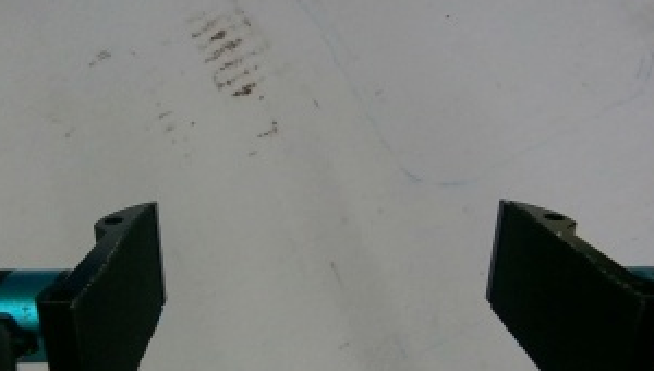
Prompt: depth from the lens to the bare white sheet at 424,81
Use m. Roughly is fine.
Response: 0.31

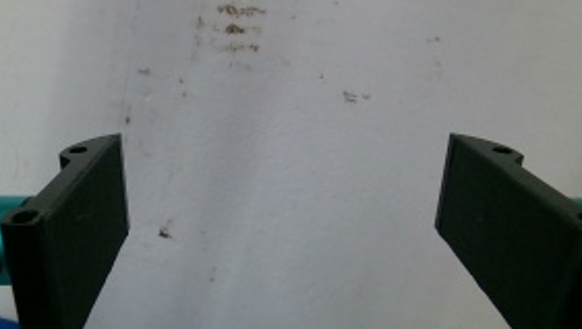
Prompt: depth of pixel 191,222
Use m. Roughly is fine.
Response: 0.28

